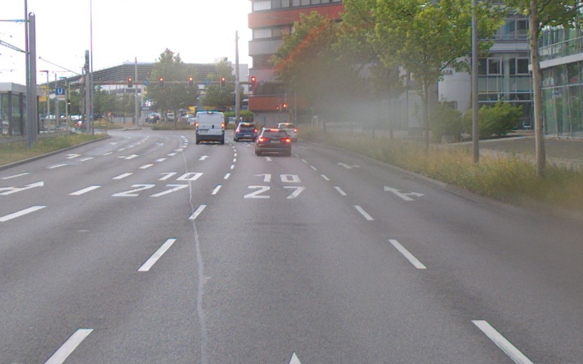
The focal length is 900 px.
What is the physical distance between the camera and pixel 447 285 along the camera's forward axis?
9365mm

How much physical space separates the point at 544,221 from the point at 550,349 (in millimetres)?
10101

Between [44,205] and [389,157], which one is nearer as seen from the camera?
[44,205]

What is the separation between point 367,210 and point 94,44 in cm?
6040

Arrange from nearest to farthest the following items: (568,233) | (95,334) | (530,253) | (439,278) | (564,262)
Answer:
(95,334)
(439,278)
(564,262)
(530,253)
(568,233)

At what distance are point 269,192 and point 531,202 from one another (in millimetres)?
7271

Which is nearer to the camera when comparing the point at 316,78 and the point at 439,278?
the point at 439,278

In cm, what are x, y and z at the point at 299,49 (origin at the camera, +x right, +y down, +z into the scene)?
(71, -1038, 7355)

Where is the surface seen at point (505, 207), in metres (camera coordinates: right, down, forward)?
(4.58, 0.52, 19.29)

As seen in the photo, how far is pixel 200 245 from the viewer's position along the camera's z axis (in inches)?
492

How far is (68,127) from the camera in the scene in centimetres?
7171

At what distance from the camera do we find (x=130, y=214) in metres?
17.1

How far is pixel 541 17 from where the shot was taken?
19.3 m

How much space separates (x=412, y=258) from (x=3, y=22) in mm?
43255

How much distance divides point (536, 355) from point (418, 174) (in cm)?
2413

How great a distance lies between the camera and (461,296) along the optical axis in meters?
8.76

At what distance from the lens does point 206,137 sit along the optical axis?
63.6 metres

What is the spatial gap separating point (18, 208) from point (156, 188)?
19.9 feet

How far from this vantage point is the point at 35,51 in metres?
50.5

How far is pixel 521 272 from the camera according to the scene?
1035 centimetres

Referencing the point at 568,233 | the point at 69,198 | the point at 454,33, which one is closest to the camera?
the point at 568,233

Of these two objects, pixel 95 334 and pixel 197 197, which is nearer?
pixel 95 334

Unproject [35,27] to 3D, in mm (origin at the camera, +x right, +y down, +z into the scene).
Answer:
(-14348, -8290, 50451)
